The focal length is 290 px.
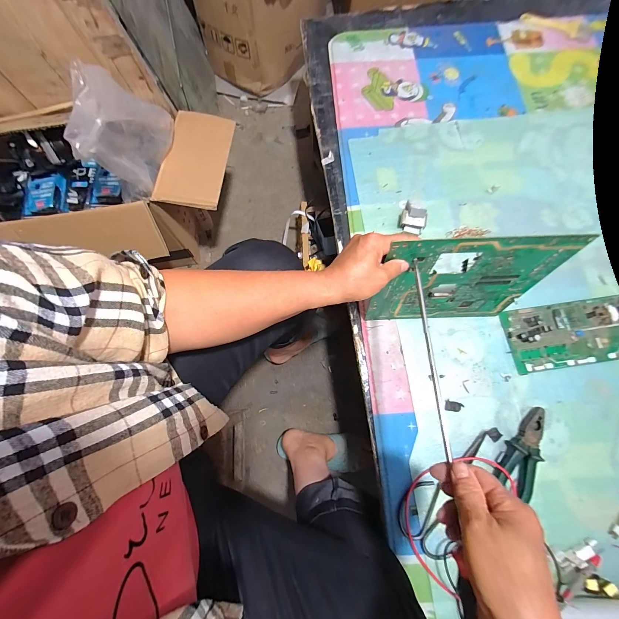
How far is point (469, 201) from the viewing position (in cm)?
59.4

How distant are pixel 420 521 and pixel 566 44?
1128 mm

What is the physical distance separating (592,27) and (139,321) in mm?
1211

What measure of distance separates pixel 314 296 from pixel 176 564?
26.0 centimetres

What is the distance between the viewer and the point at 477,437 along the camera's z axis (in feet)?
1.52

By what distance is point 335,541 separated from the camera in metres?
0.40

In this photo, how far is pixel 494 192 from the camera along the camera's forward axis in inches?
23.53

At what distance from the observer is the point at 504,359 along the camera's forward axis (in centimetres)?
50.0

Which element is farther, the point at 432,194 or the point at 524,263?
the point at 432,194

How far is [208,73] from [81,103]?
0.69 m

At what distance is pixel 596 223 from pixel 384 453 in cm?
61.4

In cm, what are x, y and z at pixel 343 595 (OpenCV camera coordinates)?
(4.1, 34.8, 35.0)

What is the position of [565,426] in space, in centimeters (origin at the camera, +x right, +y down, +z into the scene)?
(42.0, 19.1, 47.1)

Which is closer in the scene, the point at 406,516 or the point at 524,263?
the point at 524,263

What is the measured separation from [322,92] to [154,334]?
28.01 inches

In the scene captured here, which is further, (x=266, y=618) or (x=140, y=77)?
(x=140, y=77)

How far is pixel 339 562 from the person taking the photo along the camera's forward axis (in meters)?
0.38

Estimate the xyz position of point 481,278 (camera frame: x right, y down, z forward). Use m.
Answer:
(0.248, -0.045, 0.415)

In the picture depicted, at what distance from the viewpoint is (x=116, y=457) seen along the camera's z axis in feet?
0.65

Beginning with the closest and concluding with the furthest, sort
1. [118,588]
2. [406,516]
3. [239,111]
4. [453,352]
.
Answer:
[118,588]
[406,516]
[453,352]
[239,111]

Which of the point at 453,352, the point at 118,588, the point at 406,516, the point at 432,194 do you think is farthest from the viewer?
the point at 432,194

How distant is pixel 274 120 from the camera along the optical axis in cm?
105.4

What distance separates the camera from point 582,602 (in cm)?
39.7
